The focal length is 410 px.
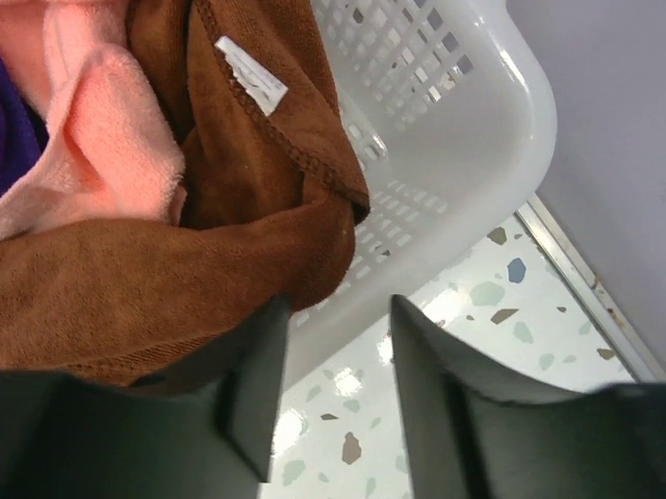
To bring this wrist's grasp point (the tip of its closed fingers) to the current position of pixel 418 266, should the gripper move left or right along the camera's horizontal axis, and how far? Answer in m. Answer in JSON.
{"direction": "right", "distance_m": 0.032}

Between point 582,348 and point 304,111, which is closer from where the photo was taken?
point 304,111

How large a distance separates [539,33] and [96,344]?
231 millimetres

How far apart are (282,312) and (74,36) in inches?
5.23

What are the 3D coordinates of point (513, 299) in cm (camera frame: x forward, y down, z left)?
(26.3, 2.8, -11.1)

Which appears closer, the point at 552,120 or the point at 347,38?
the point at 552,120

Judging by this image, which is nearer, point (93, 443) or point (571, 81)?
point (93, 443)

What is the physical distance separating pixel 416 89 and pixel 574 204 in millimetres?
138

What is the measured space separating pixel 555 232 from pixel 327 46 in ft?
0.613

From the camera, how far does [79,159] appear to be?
0.161m

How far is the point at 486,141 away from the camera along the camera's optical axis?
183 mm

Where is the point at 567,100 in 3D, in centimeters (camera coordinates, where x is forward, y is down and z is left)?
(20.9, -8.0, -11.7)

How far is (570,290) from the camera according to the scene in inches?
10.46

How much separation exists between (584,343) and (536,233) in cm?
8.0

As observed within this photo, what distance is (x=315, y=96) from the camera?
146 millimetres

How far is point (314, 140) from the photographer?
142 millimetres

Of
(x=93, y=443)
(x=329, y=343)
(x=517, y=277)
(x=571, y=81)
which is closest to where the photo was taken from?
(x=93, y=443)

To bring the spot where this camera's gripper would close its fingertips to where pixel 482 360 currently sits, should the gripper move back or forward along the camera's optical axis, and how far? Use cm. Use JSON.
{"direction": "back", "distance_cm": 6.3}

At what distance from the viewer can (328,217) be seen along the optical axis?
139mm

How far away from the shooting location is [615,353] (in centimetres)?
27.1

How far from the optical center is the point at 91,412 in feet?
0.131

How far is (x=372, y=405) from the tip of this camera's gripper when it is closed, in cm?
14.5

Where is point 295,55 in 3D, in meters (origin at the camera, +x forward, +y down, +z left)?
(0.153, -0.075, 0.017)

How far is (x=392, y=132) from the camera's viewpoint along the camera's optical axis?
9.40 inches

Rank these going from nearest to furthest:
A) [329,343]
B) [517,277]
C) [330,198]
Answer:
[330,198] → [329,343] → [517,277]

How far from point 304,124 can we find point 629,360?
10.67 inches

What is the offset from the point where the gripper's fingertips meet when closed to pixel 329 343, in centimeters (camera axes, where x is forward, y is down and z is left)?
(1.1, 1.7, 0.3)
